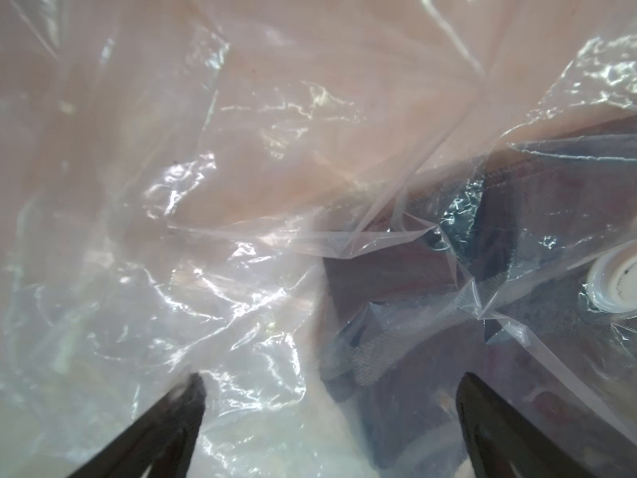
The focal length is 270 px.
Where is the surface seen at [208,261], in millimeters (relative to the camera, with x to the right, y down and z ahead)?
(-49, 9, 123)

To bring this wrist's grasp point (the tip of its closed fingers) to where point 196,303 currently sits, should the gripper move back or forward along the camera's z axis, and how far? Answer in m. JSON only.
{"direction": "forward", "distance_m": 0.034}

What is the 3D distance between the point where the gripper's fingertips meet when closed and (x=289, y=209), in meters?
0.069

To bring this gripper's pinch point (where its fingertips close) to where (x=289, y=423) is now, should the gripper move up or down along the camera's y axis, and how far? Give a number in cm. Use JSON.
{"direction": "down", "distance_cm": 7.0}

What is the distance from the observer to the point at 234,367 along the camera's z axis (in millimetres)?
155

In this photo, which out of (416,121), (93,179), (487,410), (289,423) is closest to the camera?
(487,410)

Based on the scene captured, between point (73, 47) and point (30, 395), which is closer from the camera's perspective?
point (73, 47)

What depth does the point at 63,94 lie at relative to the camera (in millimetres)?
84

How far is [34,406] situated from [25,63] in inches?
5.39

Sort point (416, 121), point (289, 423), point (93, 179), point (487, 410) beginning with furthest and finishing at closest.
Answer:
point (289, 423) > point (416, 121) > point (93, 179) > point (487, 410)

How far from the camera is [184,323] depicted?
0.436ft

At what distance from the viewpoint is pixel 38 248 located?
0.102 meters

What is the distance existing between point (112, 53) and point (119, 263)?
0.231 ft

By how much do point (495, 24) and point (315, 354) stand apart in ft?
0.586

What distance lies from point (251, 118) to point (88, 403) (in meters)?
0.151

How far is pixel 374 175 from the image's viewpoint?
0.124 metres

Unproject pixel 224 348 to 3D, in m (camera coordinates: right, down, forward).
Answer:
(-0.050, 0.055, 0.147)

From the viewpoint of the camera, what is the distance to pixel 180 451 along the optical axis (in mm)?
85

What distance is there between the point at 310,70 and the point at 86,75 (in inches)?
2.72

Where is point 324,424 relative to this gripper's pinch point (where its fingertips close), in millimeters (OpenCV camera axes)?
(-1, 73, 95)

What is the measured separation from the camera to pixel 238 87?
0.309 ft

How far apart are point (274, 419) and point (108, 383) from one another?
0.100 m

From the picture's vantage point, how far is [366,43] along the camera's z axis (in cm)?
9.8

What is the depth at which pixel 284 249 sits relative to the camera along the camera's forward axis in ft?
0.426

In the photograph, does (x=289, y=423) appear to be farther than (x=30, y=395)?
Yes

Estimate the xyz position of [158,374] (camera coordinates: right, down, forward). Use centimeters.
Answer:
(-8.1, 6.5, 14.3)

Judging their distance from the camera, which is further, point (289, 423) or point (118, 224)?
point (289, 423)
